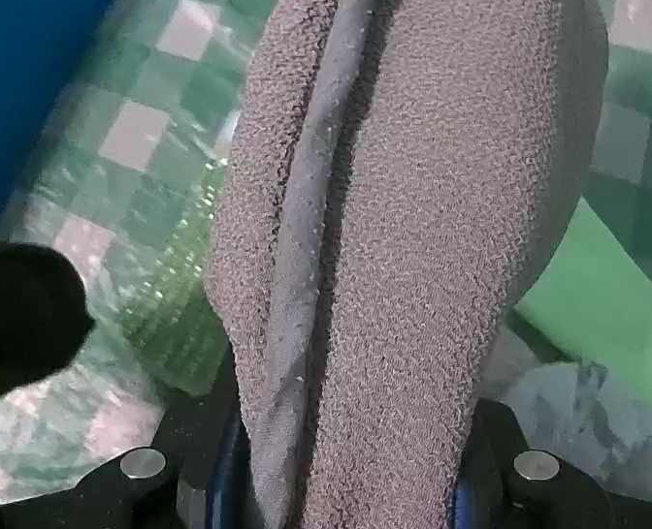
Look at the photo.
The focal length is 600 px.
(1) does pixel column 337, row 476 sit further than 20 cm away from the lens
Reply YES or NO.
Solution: NO
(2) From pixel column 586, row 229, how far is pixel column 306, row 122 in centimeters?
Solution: 20.8 cm
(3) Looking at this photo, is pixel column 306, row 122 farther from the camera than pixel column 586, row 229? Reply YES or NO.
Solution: NO
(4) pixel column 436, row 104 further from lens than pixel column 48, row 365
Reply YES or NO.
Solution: NO
